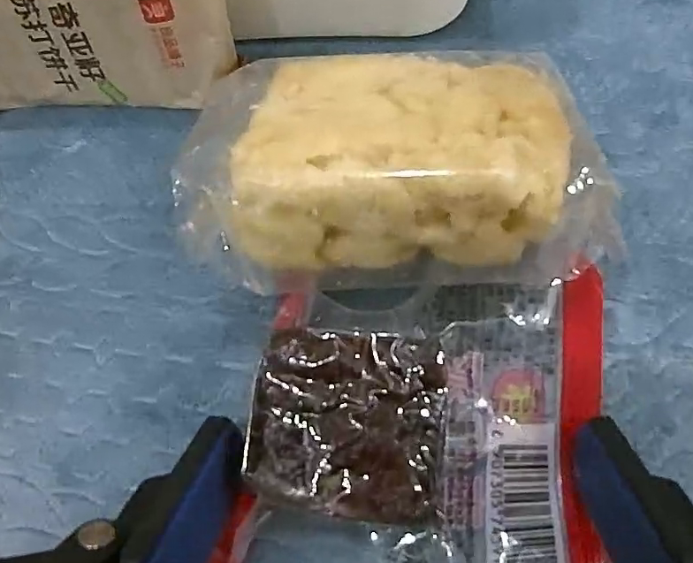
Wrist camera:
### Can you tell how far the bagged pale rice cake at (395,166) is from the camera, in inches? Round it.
I'd estimate 4in.

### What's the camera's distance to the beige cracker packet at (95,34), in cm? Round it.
About 14cm.

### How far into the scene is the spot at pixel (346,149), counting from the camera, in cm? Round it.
10cm, roughly.

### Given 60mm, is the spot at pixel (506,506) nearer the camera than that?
no

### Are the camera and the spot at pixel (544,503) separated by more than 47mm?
yes

